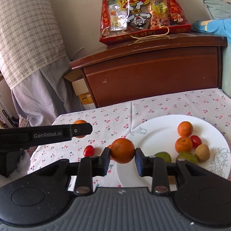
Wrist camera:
- Is the spot at (48, 132) or is the cherry tomato located at (196, 141) the farther one from the camera?
- Of the spot at (48, 132) and the cherry tomato located at (196, 141), the one with the larger depth is the cherry tomato located at (196, 141).
- For the brown kiwi located at (202, 152) and the white plate located at (159, 122), whose distance to the camera is larger?
- Comparing the brown kiwi located at (202, 152) with the white plate located at (159, 122), the object at greater depth is the white plate.
- Range to the spot at (204, 108)? (in m) A rough figure will do.
- The distance from the camera to the spot at (204, 108) comes out to 0.28 m.
- Could you estimate how far the spot at (79, 159) is from the camera? (in m) A rough figure will do.
- The scene depth at the spot at (79, 159) is 0.28 m.
- What depth does the camera see the spot at (22, 73) at? (in m) A rough figure will do.
- Measured from the camera, the spot at (22, 73) is 0.48 m away.
